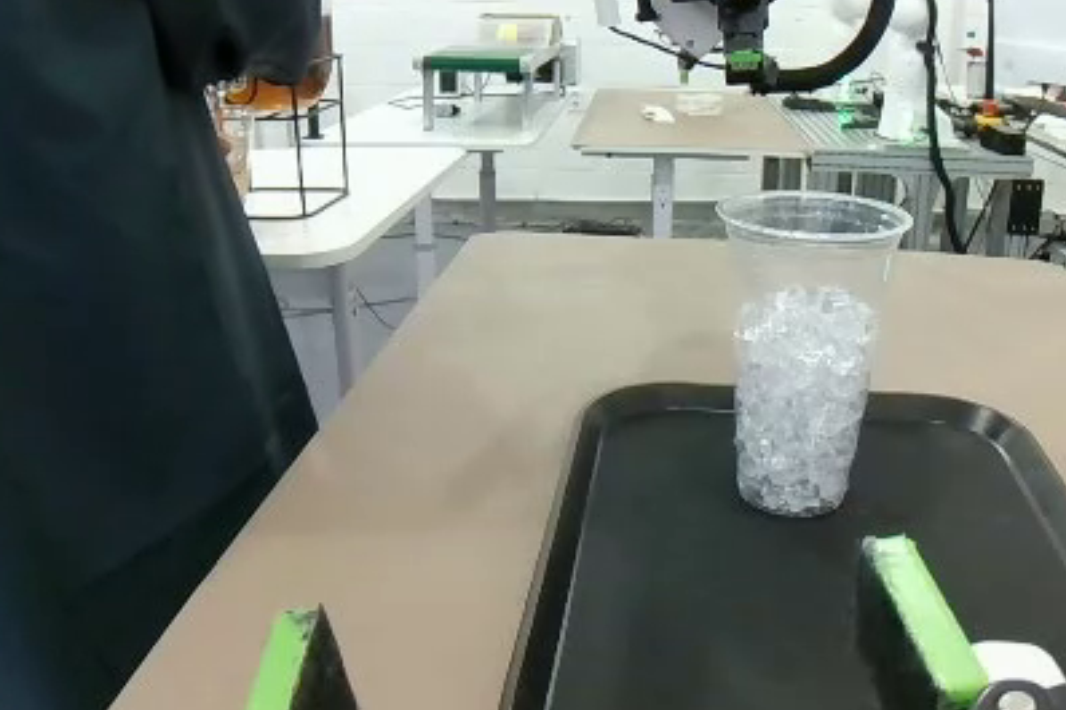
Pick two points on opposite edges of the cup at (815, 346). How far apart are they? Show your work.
Real size ≈ 16.0 cm
Endpoints: (815, 194), (815, 515)
Apparent size = 515 − 194 = 321 px
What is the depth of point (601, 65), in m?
3.786
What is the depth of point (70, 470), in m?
0.434
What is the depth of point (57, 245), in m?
0.410
